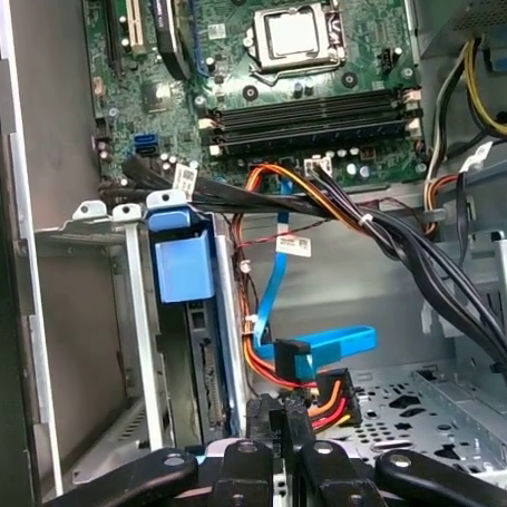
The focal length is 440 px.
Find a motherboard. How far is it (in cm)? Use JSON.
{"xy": [226, 72], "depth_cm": 33.3}
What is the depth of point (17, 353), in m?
0.175
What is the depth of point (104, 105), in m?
0.336
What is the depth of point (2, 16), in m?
0.185
